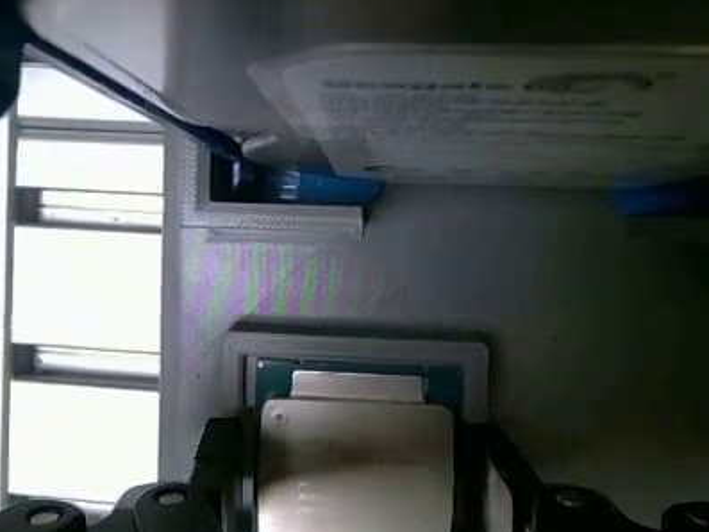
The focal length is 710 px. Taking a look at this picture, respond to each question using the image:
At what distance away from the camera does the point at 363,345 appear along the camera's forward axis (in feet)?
0.500

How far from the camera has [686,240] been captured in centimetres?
15.7

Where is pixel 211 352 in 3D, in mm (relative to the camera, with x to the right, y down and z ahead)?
(-33, 20, 162)

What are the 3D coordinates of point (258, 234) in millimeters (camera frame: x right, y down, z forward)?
(-22, -7, 159)

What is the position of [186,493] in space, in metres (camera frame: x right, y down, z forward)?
(-0.026, 0.035, 0.108)

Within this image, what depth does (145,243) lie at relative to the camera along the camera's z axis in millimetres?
169

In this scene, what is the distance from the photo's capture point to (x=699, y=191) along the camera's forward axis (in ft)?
0.438

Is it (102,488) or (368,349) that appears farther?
(102,488)

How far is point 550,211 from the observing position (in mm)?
159

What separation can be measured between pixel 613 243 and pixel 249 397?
87 mm

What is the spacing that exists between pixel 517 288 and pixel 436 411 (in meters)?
0.034

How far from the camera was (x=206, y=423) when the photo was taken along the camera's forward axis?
0.151 m

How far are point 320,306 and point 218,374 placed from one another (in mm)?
28

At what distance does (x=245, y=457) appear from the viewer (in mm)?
150

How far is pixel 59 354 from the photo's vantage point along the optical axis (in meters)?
0.173

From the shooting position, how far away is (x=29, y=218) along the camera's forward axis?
0.563 feet

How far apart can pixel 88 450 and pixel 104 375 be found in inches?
0.76

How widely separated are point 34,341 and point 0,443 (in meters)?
0.027

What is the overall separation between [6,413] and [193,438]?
2.03 inches
